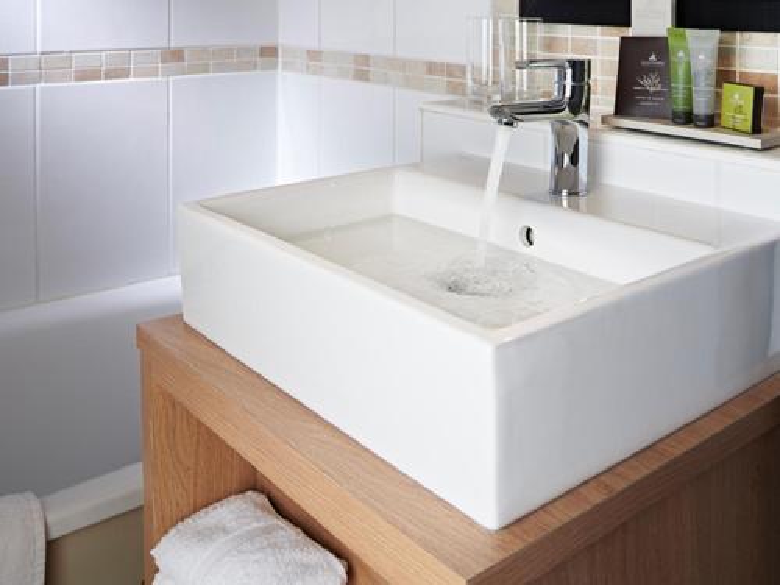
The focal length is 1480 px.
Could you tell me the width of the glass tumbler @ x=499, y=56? Roughly 0.08 m.
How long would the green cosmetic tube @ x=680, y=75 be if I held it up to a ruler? Roughly 0.11 m.
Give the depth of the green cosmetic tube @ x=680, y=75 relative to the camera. Roughly 1.74 m.
